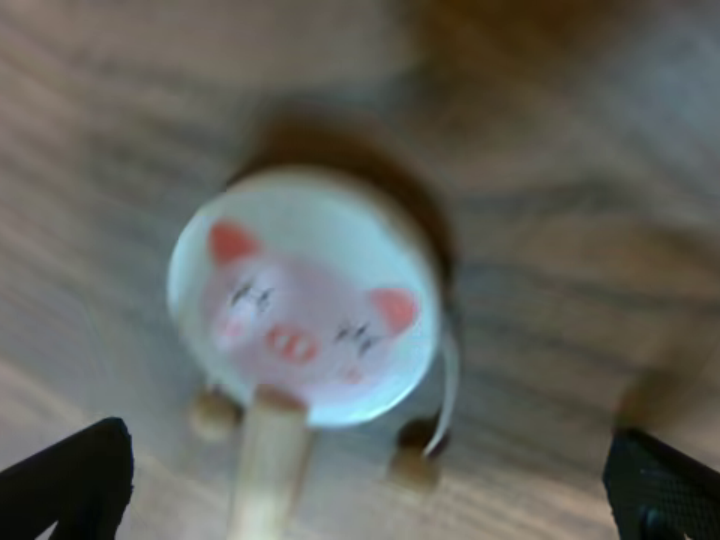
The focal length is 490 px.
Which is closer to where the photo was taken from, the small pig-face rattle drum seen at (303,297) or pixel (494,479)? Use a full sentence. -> Of the small pig-face rattle drum seen at (303,297) and pixel (494,479), the one in front from the camera's view is the small pig-face rattle drum seen at (303,297).
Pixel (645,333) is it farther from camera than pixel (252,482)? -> No
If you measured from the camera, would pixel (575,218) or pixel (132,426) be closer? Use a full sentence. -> In this photo, of pixel (575,218) and pixel (132,426), the one closer to the camera is pixel (575,218).
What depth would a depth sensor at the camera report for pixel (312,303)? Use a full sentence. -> From where the picture was taken, pixel (312,303) is about 8.8 centimetres away.
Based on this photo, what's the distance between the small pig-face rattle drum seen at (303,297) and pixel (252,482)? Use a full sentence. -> The real-world distance between the small pig-face rattle drum seen at (303,297) and pixel (252,482) is approximately 5.2 centimetres.
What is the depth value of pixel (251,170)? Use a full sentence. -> Looking through the camera, pixel (251,170) is about 8.9 centimetres away.
